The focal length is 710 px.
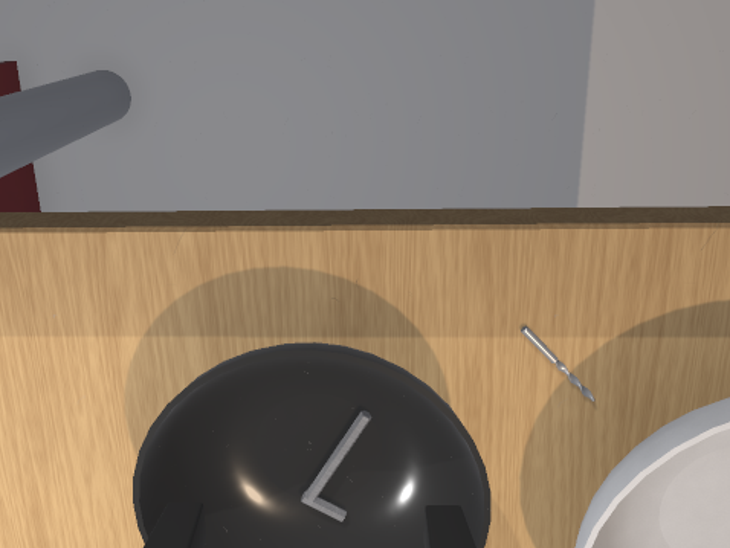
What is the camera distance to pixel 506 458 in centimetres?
37.7

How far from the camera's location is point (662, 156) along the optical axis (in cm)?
121.3

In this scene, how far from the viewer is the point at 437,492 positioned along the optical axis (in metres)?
0.363

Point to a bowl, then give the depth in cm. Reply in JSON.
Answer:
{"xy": [277, 457], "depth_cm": 37.5}

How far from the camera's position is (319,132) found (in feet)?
3.950

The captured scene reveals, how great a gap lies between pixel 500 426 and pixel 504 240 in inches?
3.98

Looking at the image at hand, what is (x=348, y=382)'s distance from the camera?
35.6 centimetres

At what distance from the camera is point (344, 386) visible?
0.357 m

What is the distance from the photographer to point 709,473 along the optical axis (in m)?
0.373

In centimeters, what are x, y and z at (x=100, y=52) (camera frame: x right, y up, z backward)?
(-44.8, 37.4, -115.8)

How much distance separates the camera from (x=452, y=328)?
35.0cm

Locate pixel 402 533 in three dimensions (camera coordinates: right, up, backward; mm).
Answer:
(19, -134, -376)

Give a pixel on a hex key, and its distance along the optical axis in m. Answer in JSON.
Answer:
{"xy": [332, 467], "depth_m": 0.368}
